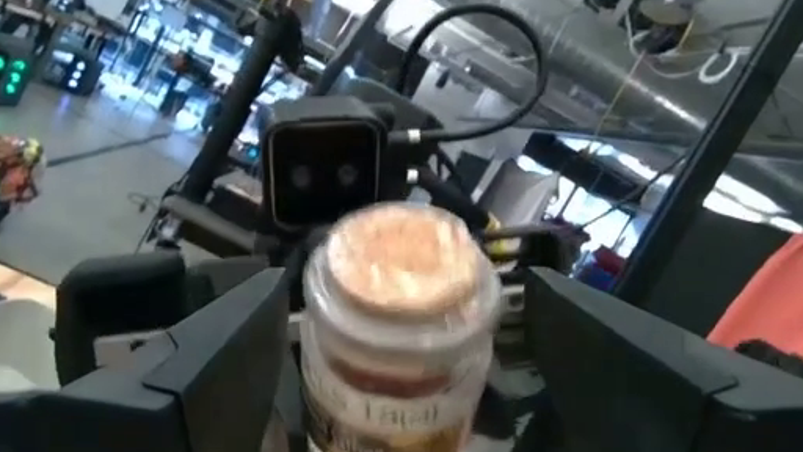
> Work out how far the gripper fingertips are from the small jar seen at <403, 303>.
2.3 cm
